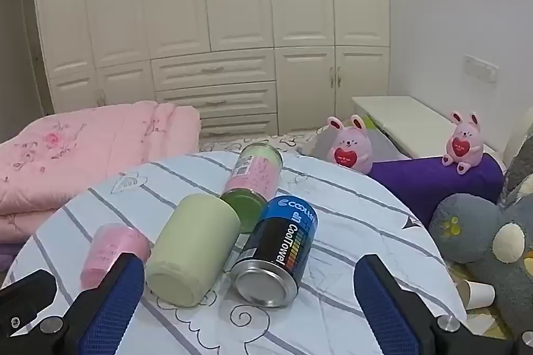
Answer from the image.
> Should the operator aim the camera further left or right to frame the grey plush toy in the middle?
right
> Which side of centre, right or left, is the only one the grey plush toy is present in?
right
